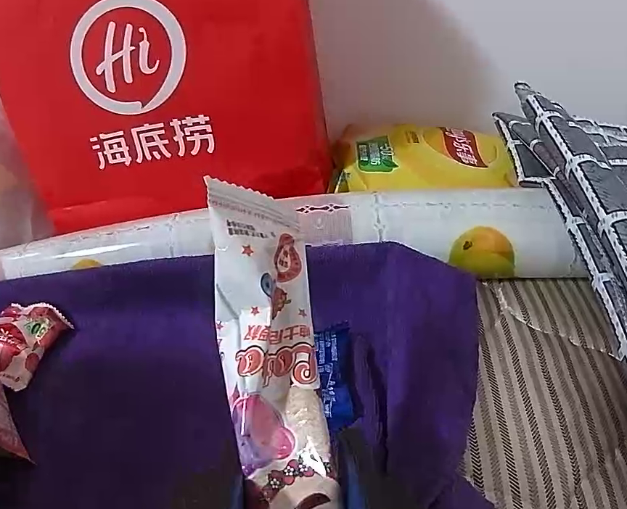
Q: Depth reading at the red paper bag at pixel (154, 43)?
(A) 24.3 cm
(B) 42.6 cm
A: A
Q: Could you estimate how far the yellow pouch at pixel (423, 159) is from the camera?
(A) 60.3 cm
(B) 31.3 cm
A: B
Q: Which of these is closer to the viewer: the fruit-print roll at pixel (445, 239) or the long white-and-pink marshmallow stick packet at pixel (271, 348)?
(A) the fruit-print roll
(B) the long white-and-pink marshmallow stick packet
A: B
